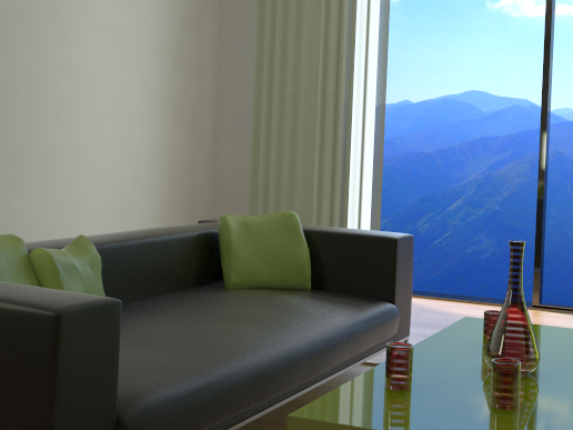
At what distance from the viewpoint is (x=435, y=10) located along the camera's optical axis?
12382 millimetres

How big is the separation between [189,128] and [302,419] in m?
4.75

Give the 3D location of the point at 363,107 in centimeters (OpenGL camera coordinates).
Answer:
(53, 74, -670)

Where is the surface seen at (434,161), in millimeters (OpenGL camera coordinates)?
(1898, 683, -12527)

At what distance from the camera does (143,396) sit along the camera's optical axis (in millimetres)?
2571

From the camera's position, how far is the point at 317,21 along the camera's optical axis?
6791 mm

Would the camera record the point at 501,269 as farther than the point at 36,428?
Yes

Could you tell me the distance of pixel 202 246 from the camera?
4.29 meters

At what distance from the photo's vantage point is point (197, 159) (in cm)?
713

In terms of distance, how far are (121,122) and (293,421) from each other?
4.10 metres

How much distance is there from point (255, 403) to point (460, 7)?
10119 mm

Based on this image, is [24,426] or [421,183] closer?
[24,426]

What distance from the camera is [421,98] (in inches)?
491

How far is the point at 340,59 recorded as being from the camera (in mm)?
6710

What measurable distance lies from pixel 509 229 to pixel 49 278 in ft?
32.9

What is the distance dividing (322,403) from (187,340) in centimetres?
75

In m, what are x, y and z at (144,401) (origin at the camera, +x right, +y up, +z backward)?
(-0.36, -0.47, -2.55)

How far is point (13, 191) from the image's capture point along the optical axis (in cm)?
541

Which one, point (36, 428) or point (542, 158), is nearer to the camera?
point (36, 428)

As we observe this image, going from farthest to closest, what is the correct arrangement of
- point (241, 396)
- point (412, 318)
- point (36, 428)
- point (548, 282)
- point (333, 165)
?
point (548, 282) → point (333, 165) → point (412, 318) → point (241, 396) → point (36, 428)

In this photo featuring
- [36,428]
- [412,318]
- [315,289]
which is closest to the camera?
[36,428]

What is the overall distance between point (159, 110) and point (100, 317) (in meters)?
4.40

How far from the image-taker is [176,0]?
6.71 m
